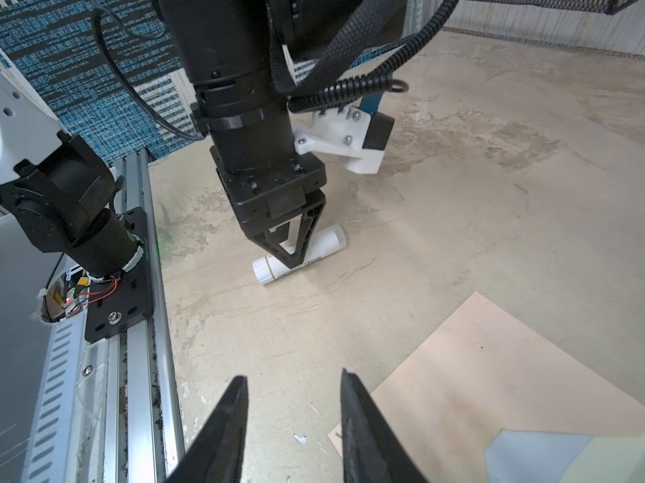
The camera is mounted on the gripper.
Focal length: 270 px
distance left right from fingers to the white tube in centimetres?
Answer:
3.6 right
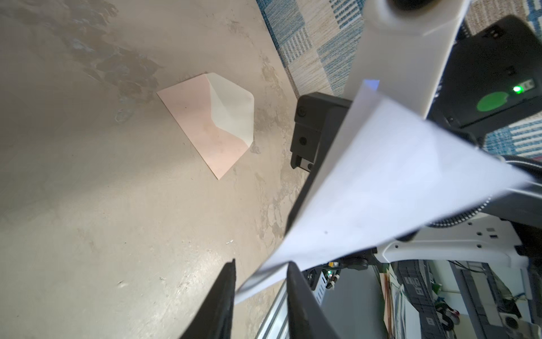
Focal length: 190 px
distance left right from fingers to the paper at <209, 106> in centimetres?
Answer:
9.1 left
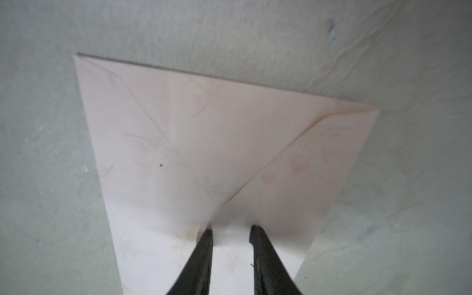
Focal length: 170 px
distance left right from fingers to the envelope in centimetres?
Answer:
0.1 left
